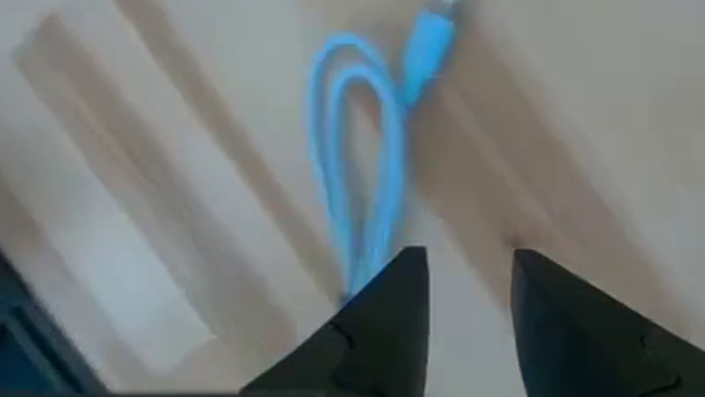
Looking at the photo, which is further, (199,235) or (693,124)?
(199,235)

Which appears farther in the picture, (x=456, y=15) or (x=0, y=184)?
(x=0, y=184)

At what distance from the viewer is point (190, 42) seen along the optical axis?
0.604 ft

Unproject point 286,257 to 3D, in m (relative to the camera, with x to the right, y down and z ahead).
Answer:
(-0.020, 0.019, 0.197)

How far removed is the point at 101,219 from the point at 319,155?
0.10 m

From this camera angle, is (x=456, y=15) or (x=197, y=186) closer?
(x=456, y=15)

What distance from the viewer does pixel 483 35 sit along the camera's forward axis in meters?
0.15

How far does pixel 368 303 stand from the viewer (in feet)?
0.27

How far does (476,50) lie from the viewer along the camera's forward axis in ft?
0.49

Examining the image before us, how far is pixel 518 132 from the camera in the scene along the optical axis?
15.3 centimetres

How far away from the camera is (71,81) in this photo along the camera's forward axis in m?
0.21

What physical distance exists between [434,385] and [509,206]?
6.6 centimetres

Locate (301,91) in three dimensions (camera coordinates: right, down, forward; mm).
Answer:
(-14, -31, 175)

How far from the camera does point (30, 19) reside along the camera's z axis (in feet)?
0.68

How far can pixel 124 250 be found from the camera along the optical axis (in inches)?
8.82

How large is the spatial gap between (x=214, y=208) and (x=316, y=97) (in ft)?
0.19

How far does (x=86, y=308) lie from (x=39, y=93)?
8.3 cm

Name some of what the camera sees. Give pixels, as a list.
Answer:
- light blue cable (365, 177)
